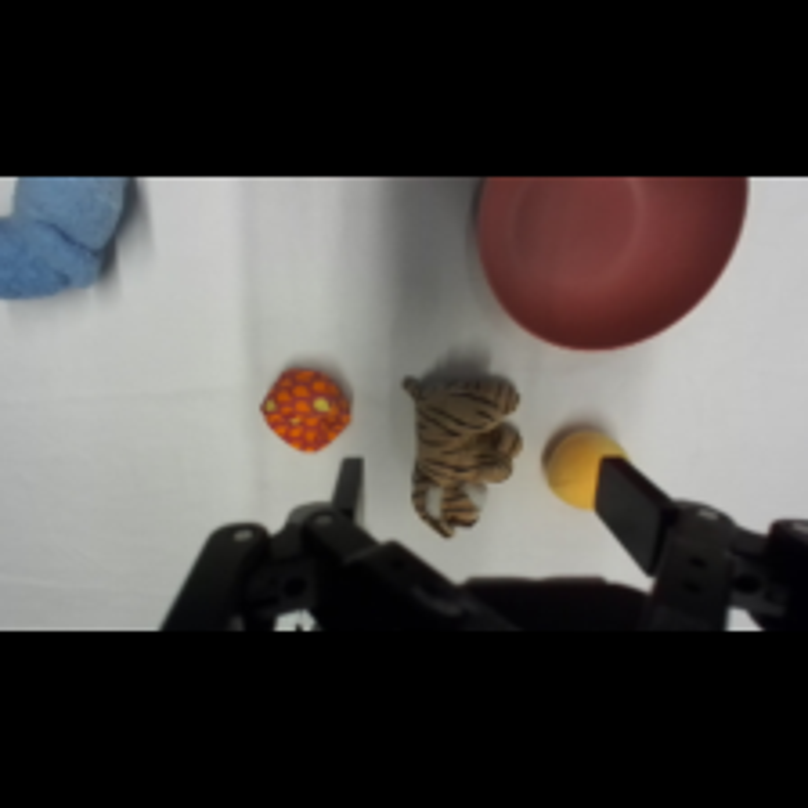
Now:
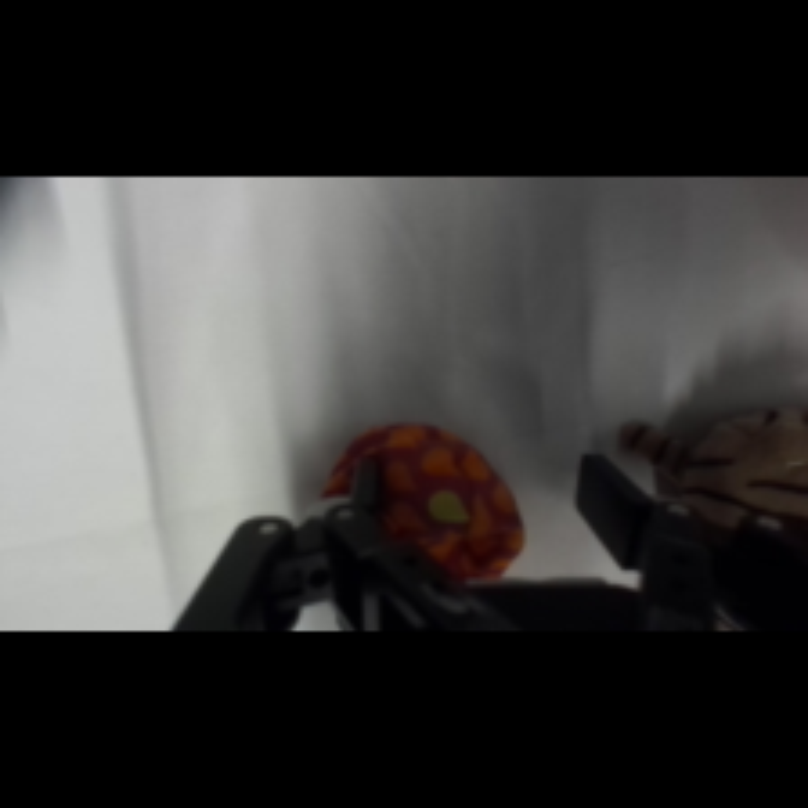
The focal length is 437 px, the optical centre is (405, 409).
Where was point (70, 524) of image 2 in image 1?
[147, 387]
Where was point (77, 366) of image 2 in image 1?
[158, 313]
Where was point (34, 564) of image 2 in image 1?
[126, 404]
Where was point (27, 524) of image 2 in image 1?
[125, 385]
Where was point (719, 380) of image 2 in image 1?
[447, 365]
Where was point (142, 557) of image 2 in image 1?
[181, 407]
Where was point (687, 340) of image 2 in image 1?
[435, 346]
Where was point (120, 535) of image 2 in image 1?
[171, 396]
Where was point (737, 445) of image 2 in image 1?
[430, 392]
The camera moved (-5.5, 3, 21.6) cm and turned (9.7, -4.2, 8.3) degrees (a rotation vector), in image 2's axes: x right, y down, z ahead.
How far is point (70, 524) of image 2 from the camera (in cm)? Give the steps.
Same point in image 1: (147, 387)
Lens distortion: small
Corrected for the turn = (147, 387) rotated by (-9.7, 4.2, -8.3) degrees = (190, 495)
Shift in x = 190 - 70 = 120 px
Pixels from centre = 190 - 405 = -215 px
Depth = (focal length * move right - pixels from centre * move ahead) / shift = (437 * (-5.5) - (-215) * 21.6) / 120 = (-2403.5 - (-4644)) / 120 = 2240.5 / 120 = 18.7 cm
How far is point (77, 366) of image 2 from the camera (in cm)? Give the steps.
Same point in image 1: (158, 313)
Lens distortion: small
Corrected for the turn = (158, 313) rotated by (-9.7, 4.2, -8.3) degrees = (197, 423)
Shift in x = 197 - 77 = 120 px
Pixels from centre = 197 - 405 = -208 px
Depth = (focal length * move right - pixels from centre * move ahead) / shift = (437 * (-5.5) - (-208) * 21.6) / 120 = (-2403.5 - (-4492.8)) / 120 = 2089.3 / 120 = 17.4 cm
